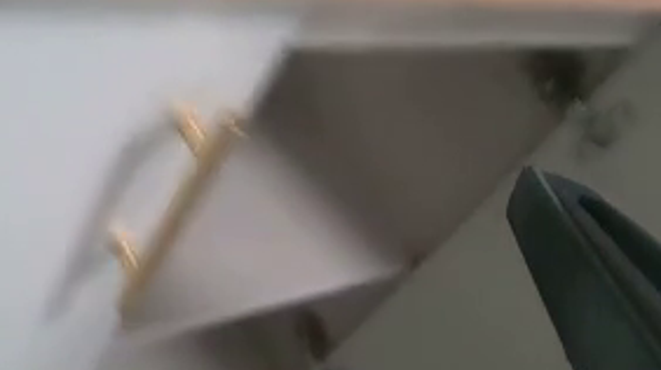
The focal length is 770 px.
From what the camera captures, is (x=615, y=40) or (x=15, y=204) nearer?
(x=15, y=204)

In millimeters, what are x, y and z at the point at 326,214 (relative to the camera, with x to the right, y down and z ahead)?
(-7, 31, 800)

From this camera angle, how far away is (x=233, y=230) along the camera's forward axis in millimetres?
711

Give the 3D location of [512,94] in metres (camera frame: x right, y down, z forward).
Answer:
(0.155, -0.078, 0.724)

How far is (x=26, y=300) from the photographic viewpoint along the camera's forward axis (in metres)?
0.386

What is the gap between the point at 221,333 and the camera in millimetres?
973

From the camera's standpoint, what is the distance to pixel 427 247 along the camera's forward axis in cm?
80.3

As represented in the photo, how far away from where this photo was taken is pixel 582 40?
0.564 m

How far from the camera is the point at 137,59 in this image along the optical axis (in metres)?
0.284

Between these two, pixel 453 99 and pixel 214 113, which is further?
pixel 453 99

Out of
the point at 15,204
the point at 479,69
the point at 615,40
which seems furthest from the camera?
the point at 479,69

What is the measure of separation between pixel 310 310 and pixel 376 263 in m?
0.159

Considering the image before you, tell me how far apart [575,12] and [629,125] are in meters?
0.189

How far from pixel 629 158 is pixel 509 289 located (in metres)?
0.159

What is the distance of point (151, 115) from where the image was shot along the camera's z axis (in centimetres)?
32.0

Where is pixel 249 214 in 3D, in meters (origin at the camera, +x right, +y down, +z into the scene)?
(-0.080, 0.028, 0.738)

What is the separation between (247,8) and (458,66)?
0.485m

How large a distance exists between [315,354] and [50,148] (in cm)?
66.3

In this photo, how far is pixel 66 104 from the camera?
279mm

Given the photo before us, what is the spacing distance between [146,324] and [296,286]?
0.549 ft

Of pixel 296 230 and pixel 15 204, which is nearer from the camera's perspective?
pixel 15 204

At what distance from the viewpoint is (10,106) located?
26.2cm

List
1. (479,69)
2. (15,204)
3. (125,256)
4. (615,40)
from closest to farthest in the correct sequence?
(15,204)
(125,256)
(615,40)
(479,69)
